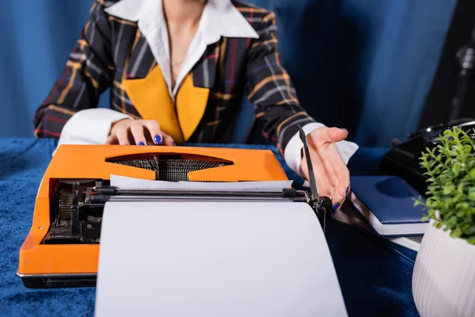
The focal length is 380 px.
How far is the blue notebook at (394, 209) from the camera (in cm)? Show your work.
Endpoints: (354, 205), (423, 205)
Real span: about 13.5 cm
Span in pixels = 423 - 354 = 69 px
Distance from the camera = focal length * real span / span in pixels = 380 * 13.5 / 69 = 74.3 cm
